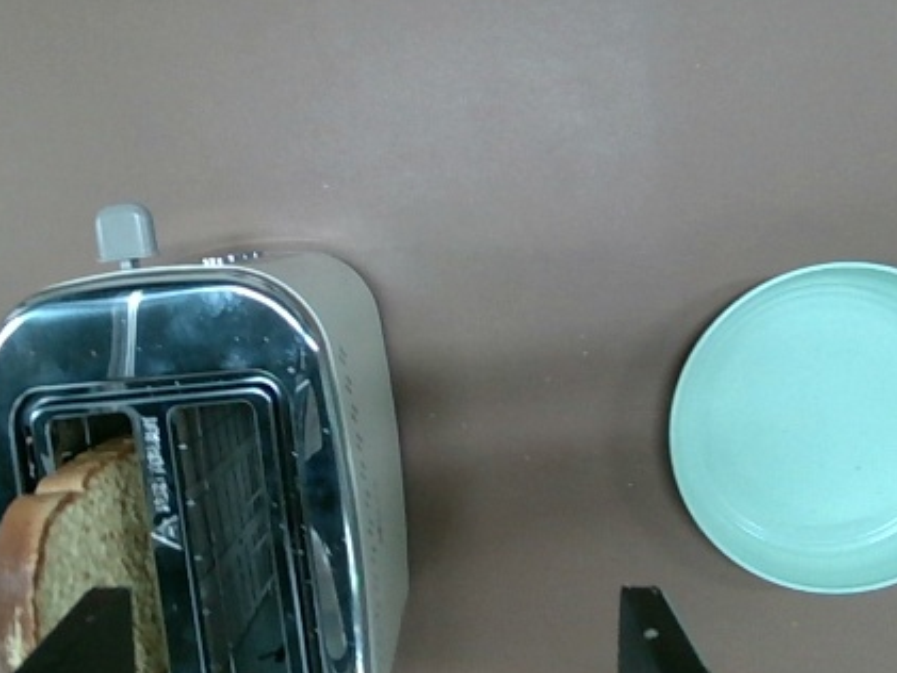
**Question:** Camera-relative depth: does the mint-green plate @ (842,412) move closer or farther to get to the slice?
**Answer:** Closer

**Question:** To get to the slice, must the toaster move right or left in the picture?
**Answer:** Left

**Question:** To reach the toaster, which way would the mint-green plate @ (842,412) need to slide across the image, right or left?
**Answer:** Left

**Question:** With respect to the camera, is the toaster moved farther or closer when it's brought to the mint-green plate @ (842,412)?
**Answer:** Farther

